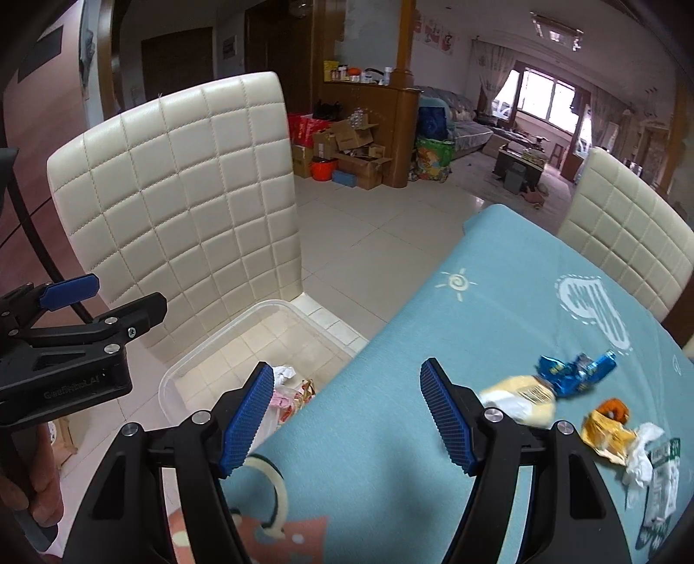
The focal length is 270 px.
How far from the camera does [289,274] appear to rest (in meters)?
0.57

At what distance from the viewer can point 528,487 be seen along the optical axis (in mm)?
124

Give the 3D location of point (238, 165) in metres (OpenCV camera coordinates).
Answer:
(-0.168, -0.201, 0.355)

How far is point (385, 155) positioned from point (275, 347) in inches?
76.16

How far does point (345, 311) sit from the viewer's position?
1.22m

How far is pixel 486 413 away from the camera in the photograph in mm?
72

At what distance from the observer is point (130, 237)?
0.28 meters

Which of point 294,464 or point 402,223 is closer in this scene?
point 294,464

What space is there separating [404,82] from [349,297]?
168.4 centimetres

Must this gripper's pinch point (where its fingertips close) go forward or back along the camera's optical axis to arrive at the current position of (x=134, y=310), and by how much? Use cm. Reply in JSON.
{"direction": "back", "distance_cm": 2.4}

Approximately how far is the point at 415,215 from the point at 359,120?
2.876ft

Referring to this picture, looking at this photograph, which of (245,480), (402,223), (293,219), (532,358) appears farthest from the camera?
(402,223)

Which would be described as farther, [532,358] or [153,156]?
[153,156]

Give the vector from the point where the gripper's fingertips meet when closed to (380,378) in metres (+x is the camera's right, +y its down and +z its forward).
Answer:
(0.024, 0.026, 0.064)

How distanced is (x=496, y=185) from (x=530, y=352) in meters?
3.02

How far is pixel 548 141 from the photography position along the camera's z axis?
357.6cm

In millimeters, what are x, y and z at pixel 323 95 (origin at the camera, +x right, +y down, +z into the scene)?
(-211, -1786, 1899)

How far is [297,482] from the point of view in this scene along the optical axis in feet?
0.45

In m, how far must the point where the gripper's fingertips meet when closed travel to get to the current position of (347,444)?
0.07

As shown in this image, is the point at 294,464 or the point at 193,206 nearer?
the point at 294,464

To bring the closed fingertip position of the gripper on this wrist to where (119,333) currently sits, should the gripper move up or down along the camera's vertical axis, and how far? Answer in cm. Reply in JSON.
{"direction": "up", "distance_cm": 1.9}

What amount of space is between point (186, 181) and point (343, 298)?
100.2cm

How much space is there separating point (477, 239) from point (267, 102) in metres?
0.38

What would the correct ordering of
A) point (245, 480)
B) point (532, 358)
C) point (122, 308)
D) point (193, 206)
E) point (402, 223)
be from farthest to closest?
point (402, 223), point (193, 206), point (532, 358), point (245, 480), point (122, 308)

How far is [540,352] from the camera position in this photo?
0.21 m

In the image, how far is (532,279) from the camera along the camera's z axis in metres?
0.28

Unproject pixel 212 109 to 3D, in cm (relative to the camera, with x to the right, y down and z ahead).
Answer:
(-19.4, -26.7, 28.0)
